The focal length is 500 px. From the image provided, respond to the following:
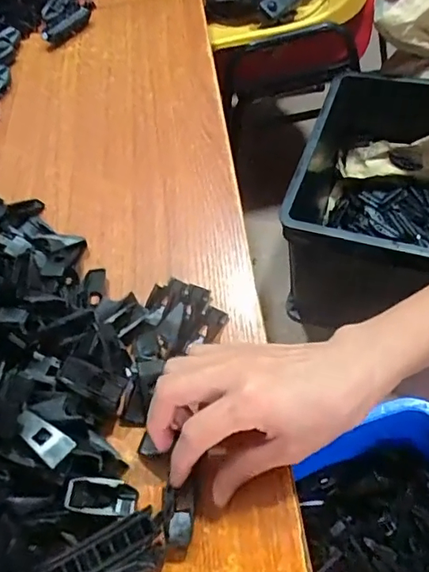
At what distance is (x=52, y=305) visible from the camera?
1.196 ft

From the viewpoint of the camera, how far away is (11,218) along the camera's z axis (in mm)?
440

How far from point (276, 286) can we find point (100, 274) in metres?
0.70

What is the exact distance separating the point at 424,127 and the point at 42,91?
77.5cm

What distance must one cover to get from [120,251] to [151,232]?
30 millimetres

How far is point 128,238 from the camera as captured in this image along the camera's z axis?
16.72 inches

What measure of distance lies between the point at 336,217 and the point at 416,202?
165 mm

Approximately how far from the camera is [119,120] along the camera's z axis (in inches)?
20.18

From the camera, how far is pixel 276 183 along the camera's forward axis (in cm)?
102.5

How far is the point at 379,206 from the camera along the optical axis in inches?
39.76

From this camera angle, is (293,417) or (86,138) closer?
(293,417)

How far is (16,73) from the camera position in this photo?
589mm

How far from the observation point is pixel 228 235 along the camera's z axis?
0.41 metres

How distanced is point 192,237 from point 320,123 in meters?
0.53

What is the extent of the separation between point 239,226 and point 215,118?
0.444ft

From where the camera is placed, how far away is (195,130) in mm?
482

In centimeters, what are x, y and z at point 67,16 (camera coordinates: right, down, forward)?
(-19.0, -34.9, 62.8)

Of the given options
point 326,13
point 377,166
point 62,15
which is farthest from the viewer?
point 377,166

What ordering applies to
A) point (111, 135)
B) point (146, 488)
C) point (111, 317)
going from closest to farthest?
point (146, 488) < point (111, 317) < point (111, 135)

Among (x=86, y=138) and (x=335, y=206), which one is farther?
(x=335, y=206)

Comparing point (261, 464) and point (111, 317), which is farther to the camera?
point (111, 317)

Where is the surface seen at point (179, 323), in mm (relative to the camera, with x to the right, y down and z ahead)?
(-24, 26, 356)

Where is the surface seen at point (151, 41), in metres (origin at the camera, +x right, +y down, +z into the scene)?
(-0.075, -0.291, 0.574)
